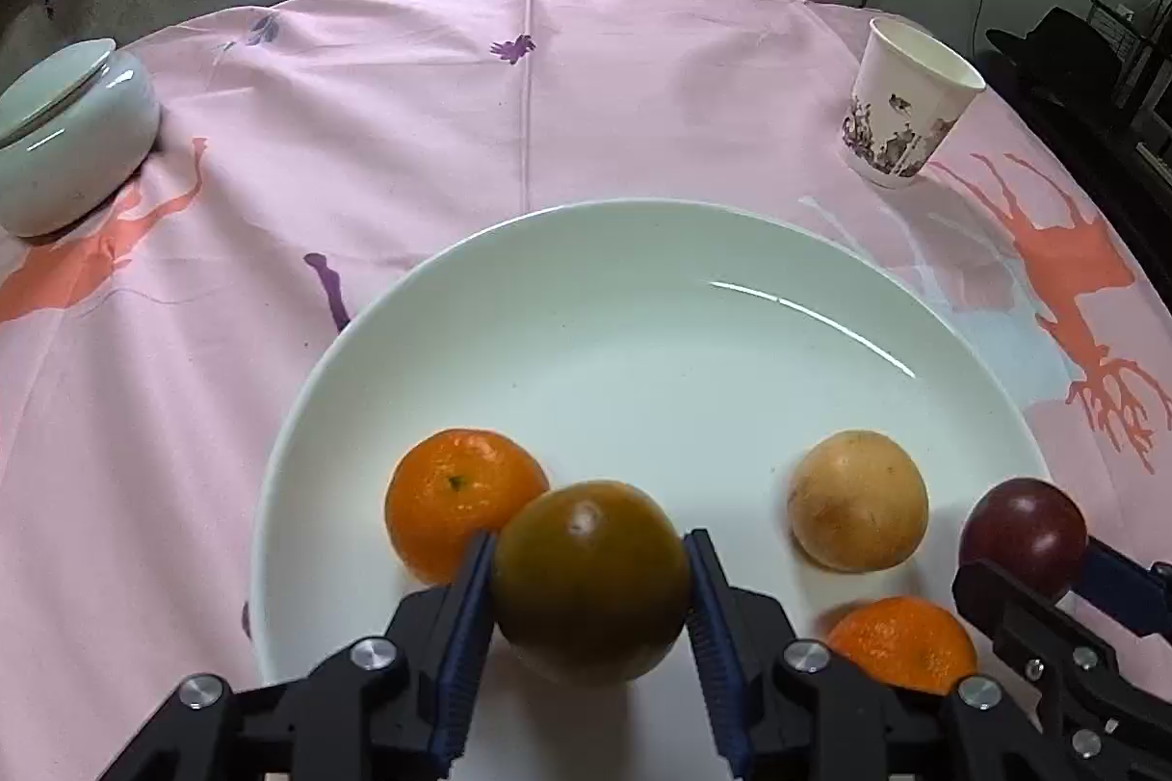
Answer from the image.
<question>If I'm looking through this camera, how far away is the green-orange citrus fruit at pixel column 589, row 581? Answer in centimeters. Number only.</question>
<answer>9.5</answer>
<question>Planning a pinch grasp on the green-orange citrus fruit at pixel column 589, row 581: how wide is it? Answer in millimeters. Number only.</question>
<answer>36</answer>
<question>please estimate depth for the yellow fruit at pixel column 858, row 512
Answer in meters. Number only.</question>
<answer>0.154</answer>
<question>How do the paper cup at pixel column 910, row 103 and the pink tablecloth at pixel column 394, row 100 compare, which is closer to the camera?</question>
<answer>paper cup</answer>
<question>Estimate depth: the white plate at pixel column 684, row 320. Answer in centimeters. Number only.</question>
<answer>21.6</answer>
